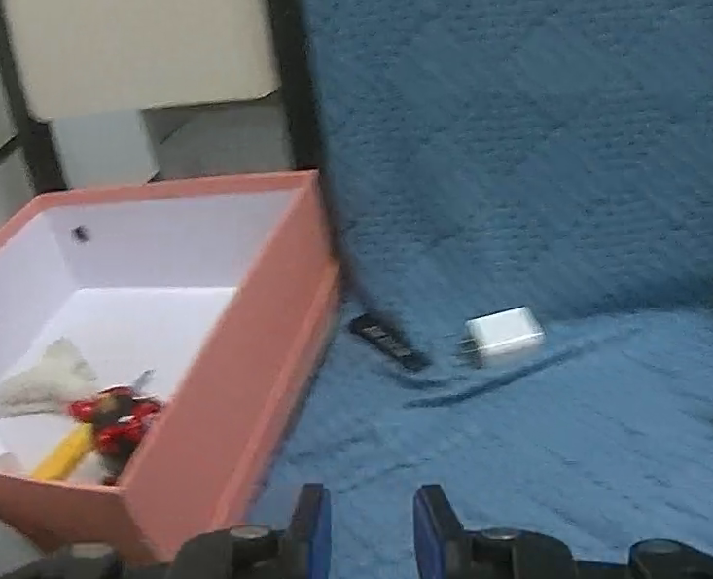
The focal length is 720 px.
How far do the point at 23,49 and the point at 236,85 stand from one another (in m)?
0.256

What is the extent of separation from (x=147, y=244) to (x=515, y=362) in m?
0.374

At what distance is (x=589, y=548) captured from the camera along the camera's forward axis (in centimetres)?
40.2

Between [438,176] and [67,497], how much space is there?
0.366 meters

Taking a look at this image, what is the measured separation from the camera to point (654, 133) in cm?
50.0

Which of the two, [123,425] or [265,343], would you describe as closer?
[123,425]

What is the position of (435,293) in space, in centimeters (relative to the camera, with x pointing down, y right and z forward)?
(0.3, 6.4, 59.1)

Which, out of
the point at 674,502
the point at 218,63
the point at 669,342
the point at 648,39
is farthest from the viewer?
the point at 218,63

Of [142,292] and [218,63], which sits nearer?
[218,63]

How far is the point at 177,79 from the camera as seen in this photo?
62.6 cm

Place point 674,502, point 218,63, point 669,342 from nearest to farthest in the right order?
1. point 674,502
2. point 669,342
3. point 218,63

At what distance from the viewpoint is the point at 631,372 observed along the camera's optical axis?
519mm

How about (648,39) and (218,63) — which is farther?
(218,63)

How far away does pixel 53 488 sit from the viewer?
354 millimetres

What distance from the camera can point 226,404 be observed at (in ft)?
1.475

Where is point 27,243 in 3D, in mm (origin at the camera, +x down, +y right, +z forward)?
(-50, -334, 683)

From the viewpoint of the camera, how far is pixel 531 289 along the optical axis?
1.871ft

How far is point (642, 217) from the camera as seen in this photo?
1.754ft

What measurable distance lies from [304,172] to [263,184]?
4.2 centimetres

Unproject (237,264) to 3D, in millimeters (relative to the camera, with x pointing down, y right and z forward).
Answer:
(-24, -112, 676)

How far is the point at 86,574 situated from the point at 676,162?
52.3 centimetres

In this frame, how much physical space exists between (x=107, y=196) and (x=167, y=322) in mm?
138

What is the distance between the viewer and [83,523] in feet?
1.213
